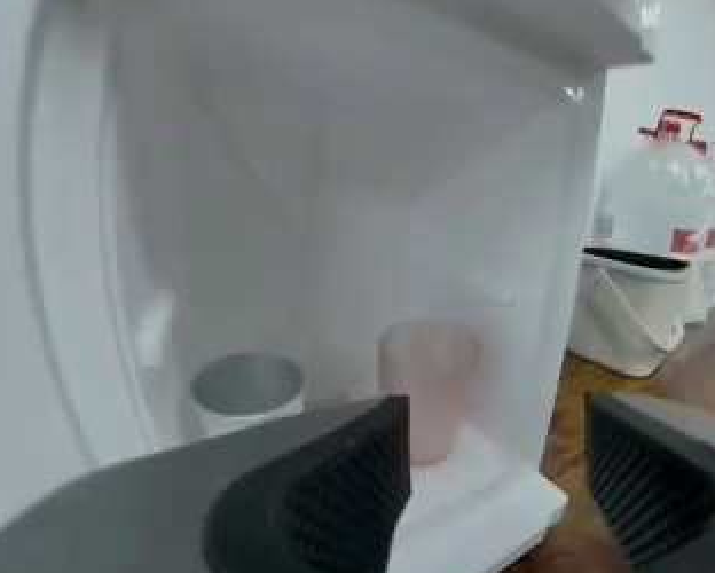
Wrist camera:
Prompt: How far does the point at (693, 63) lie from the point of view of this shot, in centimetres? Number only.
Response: 74.1

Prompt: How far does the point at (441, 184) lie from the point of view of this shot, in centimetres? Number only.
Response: 29.5

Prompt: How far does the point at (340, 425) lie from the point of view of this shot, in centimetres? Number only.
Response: 8.5

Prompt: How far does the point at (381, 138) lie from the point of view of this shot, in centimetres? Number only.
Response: 29.5

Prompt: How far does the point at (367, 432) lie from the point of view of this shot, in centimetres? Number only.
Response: 8.2

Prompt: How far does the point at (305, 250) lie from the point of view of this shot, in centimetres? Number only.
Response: 31.7

